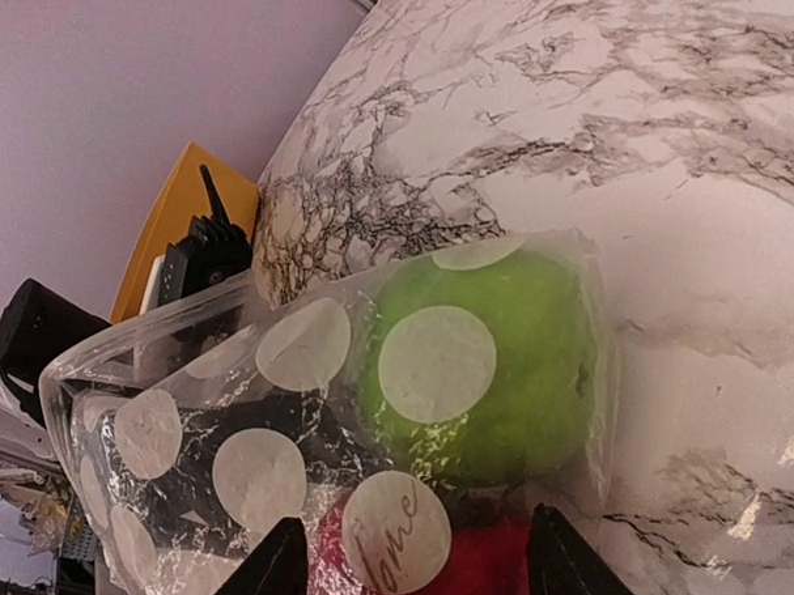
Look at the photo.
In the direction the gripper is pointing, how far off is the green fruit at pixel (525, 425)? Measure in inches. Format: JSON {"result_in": 0.7}
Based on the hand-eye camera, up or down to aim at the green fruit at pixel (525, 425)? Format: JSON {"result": "up"}
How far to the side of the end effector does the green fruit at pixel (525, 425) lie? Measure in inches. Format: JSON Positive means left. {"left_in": -1.1}
